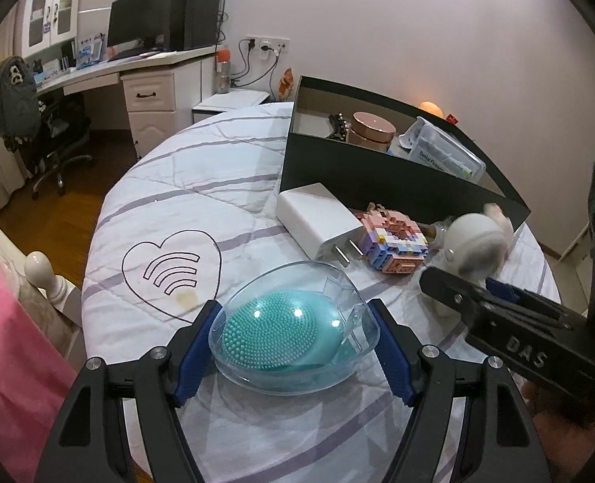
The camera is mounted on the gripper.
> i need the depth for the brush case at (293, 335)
8.8 cm
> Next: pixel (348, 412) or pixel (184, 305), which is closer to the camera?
Pixel (348, 412)
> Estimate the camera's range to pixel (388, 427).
9.0 cm
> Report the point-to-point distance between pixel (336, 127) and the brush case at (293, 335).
26.8 cm
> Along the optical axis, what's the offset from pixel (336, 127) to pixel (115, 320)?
-18.0 cm
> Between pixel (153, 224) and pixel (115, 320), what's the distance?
7.1 cm
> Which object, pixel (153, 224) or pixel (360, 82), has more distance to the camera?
Pixel (360, 82)
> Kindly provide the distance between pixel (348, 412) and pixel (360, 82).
143.7 cm
